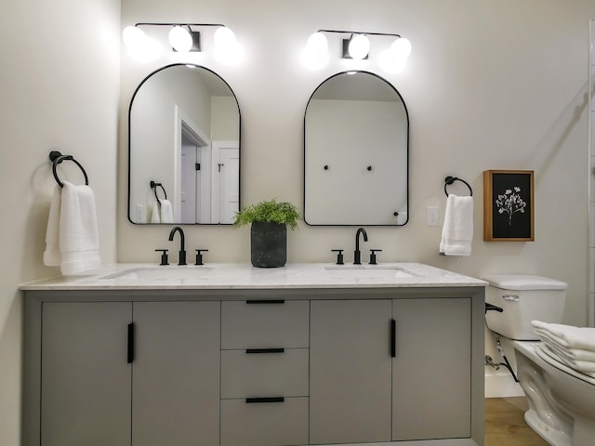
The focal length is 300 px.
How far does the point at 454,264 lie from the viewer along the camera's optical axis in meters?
1.73

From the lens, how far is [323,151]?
1.67m

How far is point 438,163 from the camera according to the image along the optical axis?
1.73 meters

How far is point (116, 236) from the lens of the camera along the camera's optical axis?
1.62 metres

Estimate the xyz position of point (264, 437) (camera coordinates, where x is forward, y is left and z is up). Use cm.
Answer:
(113, 13, -82)

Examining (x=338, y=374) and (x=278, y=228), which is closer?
(x=338, y=374)

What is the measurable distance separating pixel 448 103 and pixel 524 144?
1.71 ft

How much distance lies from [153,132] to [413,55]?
154cm

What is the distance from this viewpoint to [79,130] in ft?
4.30

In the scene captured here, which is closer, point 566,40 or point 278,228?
point 278,228

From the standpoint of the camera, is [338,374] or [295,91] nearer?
[338,374]

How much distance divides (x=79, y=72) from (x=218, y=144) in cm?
66

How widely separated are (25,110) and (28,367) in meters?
0.92

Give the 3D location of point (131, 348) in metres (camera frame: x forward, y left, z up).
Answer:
(1.09, 0.61, -0.46)

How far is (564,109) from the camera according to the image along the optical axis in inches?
70.0

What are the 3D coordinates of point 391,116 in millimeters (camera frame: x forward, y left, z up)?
(1695, -539, 608)

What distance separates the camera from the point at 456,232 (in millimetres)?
1590

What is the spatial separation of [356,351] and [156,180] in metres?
1.33

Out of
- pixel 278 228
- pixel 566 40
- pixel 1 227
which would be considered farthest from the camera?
pixel 566 40

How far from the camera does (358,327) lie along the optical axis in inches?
45.6

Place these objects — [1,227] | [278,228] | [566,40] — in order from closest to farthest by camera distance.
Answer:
[1,227] → [278,228] → [566,40]

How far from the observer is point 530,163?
5.77 ft

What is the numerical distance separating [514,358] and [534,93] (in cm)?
155
